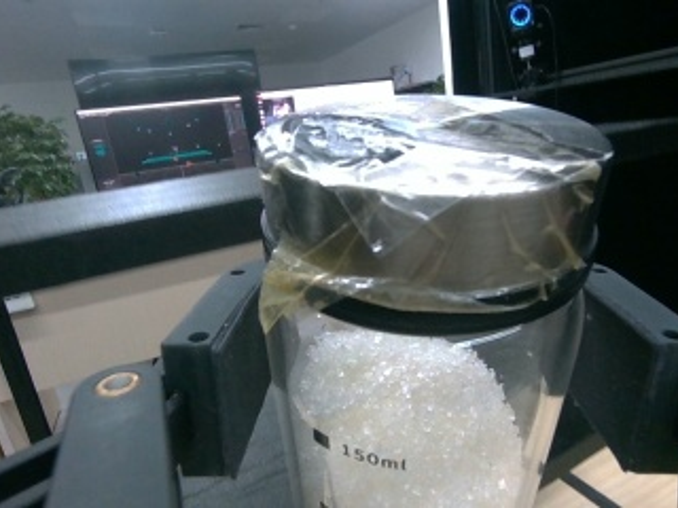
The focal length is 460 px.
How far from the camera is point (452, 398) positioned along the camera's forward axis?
7.1cm

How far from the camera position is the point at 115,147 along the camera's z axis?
160.1cm

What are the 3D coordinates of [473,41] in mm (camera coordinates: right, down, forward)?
(349, -552, 1163)

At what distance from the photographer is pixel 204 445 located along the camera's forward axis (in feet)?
0.260

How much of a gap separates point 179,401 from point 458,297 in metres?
0.047

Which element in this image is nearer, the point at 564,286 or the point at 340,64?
the point at 564,286

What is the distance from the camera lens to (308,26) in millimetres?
4389

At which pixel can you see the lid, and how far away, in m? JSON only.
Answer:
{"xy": [433, 200], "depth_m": 0.059}

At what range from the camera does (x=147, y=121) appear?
1.623 metres

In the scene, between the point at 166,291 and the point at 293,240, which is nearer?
the point at 293,240

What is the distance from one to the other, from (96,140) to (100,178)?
124 millimetres

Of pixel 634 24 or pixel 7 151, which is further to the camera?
pixel 7 151

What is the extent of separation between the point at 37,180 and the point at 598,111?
11.675 ft

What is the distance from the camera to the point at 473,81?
3.950 feet

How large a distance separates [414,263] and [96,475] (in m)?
0.046

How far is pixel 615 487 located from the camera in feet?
1.326

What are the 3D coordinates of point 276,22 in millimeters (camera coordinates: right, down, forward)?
(-568, -2142, 4295)

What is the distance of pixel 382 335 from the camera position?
6.8 cm
